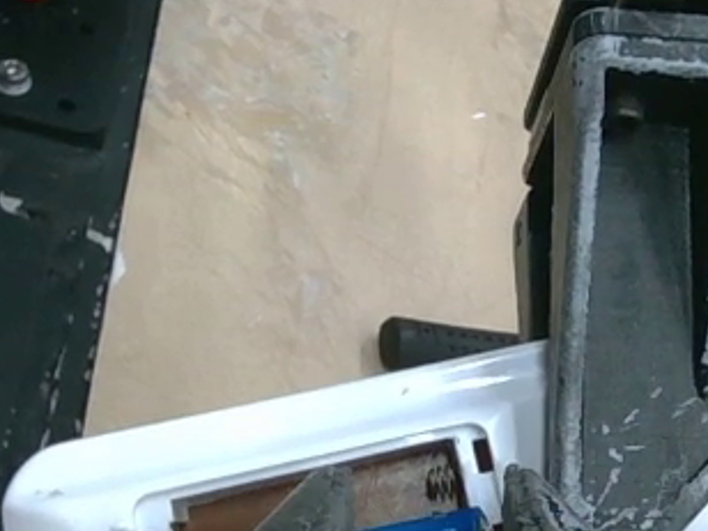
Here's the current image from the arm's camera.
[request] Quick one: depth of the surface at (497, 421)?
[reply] ~0.158 m.
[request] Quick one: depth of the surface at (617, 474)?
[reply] ~0.145 m.
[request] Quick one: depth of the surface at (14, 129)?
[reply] ~0.362 m.
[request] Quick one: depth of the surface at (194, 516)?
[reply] ~0.157 m.
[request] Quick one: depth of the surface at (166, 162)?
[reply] ~0.376 m.
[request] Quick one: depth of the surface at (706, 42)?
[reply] ~0.148 m.
